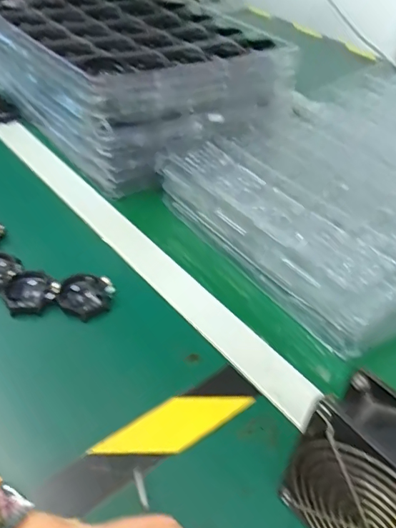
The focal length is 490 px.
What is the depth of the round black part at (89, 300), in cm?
47.4
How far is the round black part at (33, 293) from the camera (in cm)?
47.2
